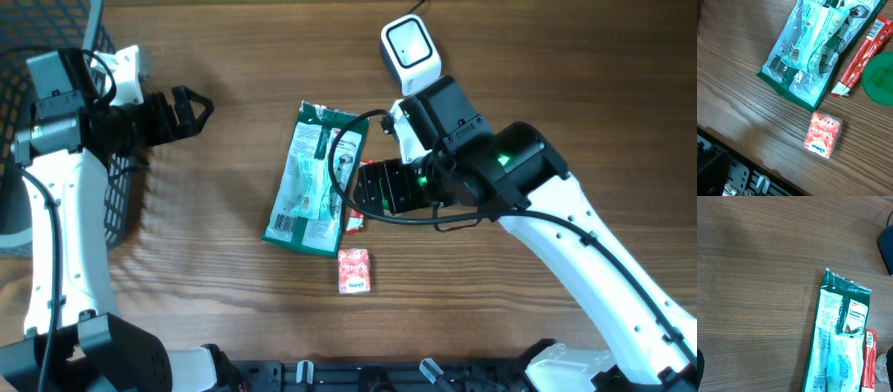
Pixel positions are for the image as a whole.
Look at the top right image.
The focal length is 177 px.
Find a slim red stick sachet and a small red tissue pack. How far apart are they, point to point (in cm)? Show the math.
Slim red stick sachet: at (864, 55), depth ≈ 28.7 cm
Small red tissue pack: at (824, 135), depth ≈ 31.6 cm
Gap in the image plane ≈ 15.0 cm
Depth gap = 31.6 − 28.7 = 2.9 cm
Straight-line distance = √(gap in the image plane² + depth gap²) = √(15.0² + 2.9²) = 15.3 cm
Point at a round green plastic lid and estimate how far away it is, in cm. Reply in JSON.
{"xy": [891, 78], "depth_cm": 21.0}
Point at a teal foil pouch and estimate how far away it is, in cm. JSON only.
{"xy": [814, 46], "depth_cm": 28.0}
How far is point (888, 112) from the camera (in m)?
0.293
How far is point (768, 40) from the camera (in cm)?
36.6
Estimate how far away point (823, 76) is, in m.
0.311
